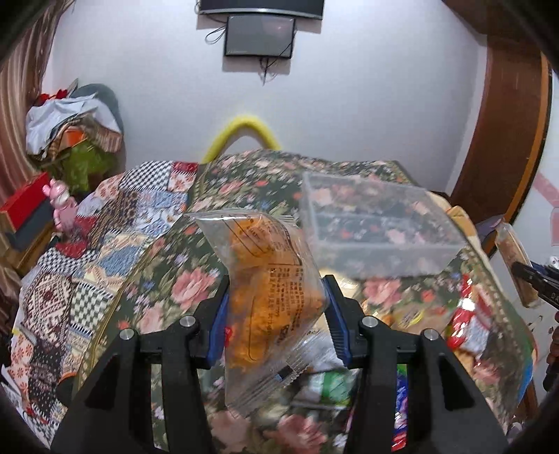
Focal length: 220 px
(1) Let me know the depth of the spot near <273, 290>. Answer in cm. Just the number.
Solution: 8.9
(2) From where this photo was taken, how far away is the spot at pixel <282, 148>, in cm? Just the number.
Solution: 140.5
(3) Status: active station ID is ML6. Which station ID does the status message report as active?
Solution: The active station ID is ML6.
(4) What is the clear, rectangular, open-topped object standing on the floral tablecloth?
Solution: It is a transparent plastic storage bin.
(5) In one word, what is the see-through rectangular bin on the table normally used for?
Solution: Storage
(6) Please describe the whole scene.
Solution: A gripper with dark jaws holds a clear bag with orange contents above a table covered in a floral cloth. An empty clear bin and several colourful packages sit on the table, with a pale wall behind it. A patchwork-patterned cloth lies to the left, and part of another gripper holding a package shows at the right edge.
